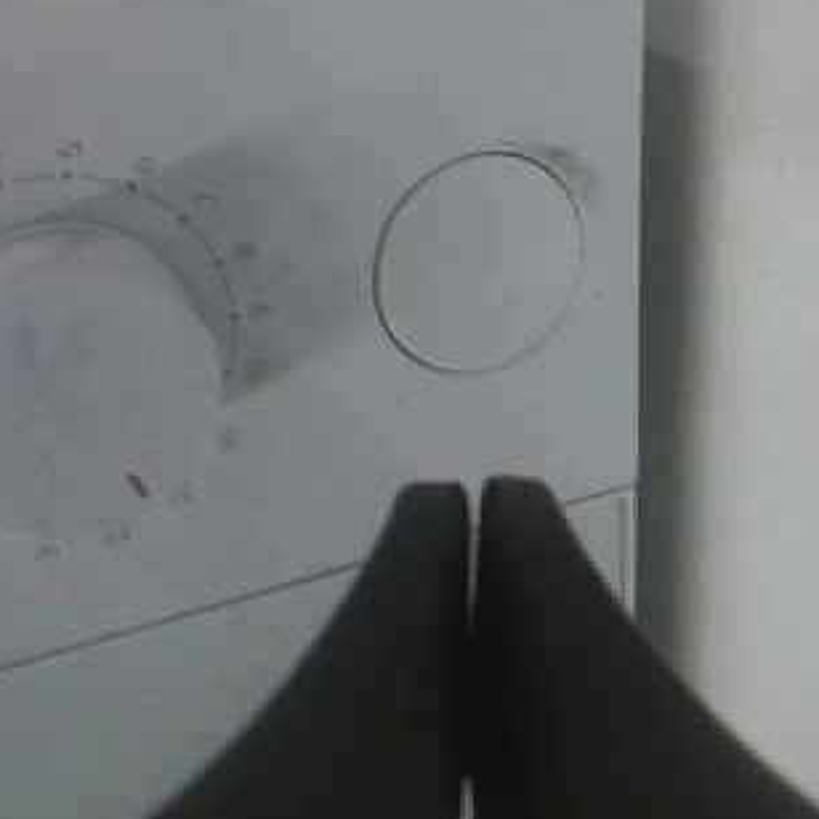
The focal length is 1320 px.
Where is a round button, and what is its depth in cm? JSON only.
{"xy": [479, 259], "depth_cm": 20.1}
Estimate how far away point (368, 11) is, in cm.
18.2
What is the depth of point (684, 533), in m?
0.248
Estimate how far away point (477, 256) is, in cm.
20.1
